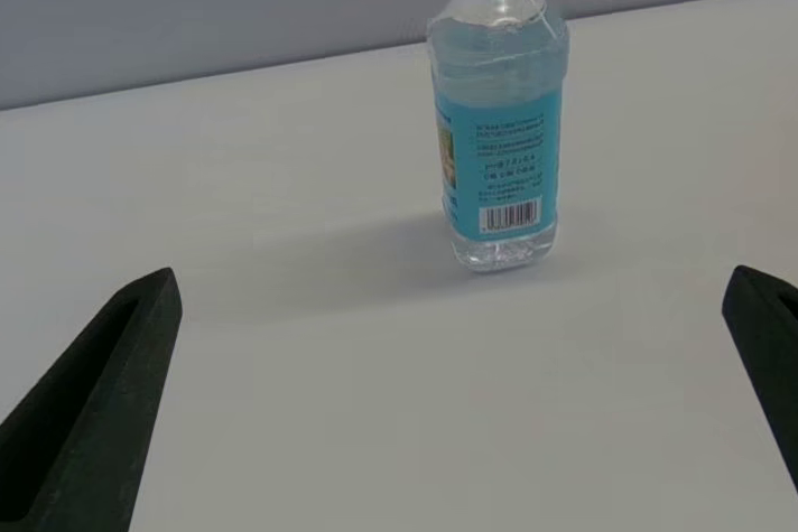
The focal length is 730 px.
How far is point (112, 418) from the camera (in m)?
0.090
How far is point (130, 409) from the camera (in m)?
0.097
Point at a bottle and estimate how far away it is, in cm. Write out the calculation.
Position in the image: (499, 43)
Edge pixels: (434, 91), (560, 91)
Apparent size = 560 - 434 = 126 px
True size: about 5.5 cm
Depth = focal length * true size / apparent size = 730 * 5.5 / 126 = 31.9 cm
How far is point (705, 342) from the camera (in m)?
0.347
